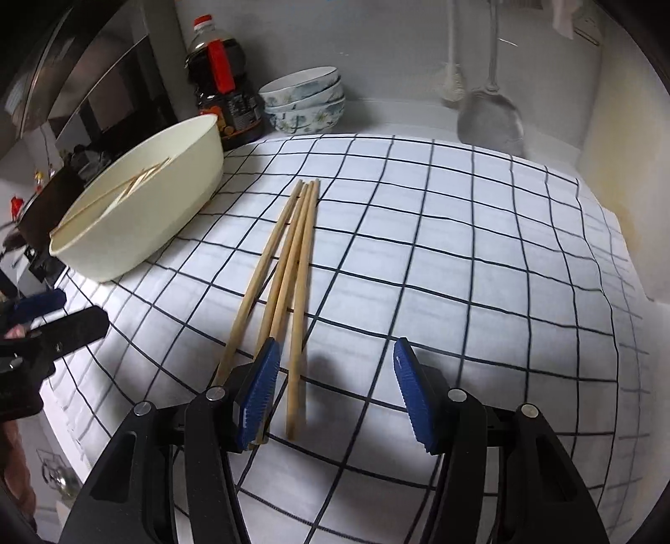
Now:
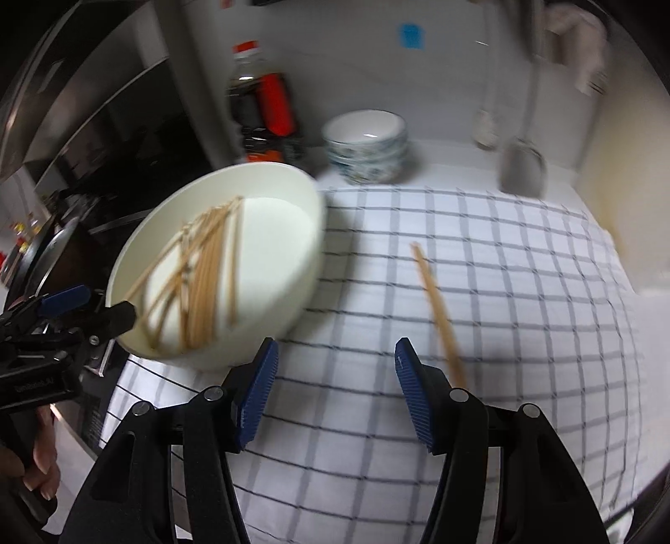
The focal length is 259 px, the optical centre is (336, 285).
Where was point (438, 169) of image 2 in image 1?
[393, 127]
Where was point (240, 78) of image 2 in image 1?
[196, 46]
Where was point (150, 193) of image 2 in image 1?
hidden
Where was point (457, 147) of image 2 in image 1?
[417, 105]
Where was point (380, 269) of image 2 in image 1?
[260, 204]
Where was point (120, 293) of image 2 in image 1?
[75, 219]
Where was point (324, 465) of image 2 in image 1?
[124, 380]
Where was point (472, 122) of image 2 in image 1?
[433, 76]
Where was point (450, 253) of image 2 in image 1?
[348, 193]
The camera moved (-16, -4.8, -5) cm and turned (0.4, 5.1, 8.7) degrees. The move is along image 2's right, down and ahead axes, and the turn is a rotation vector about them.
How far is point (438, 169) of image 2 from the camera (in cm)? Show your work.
Same point in image 1: (393, 127)
Lens distortion: too large to triangulate
Depth: about 39.7 cm
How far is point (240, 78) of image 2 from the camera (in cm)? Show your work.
Same point in image 1: (196, 46)
Lens distortion: too large to triangulate
Depth: about 25.0 cm
